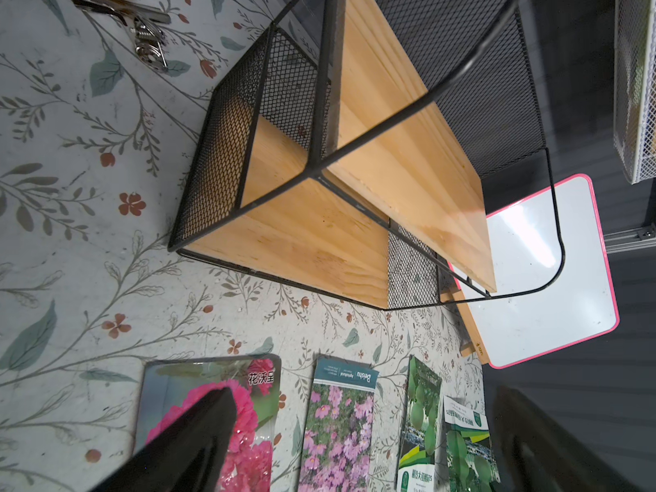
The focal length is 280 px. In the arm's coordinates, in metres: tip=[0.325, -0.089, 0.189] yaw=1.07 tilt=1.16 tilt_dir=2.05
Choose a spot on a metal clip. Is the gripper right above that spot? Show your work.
Metal clip: pixel (137, 17)
Where the gripper would land: (164, 385)
Offset right in the picture ≈ -0.085 m
Offset up in the picture ≈ 0.249 m
Picture right, in the arm's axes = (cos(yaw), sin(yaw)) = (cos(1.07), sin(1.07)) = (0.480, 0.877)
Picture up, in the arm's axes = (-sin(yaw), cos(yaw)) = (-0.877, 0.480)
Move = offset right × picture right + offset up × picture up = -0.085 × (0.480, 0.877) + 0.249 × (-0.877, 0.480) = (-0.259, 0.045) m
Target = tip + move = (0.325, -0.089) + (-0.259, 0.045) = (0.066, -0.044) m
Distance to move = √((-0.259)² + 0.045²) = 0.263 m
Lined up (within 0.02 m)? 0.263 ≥ 0.02, so no
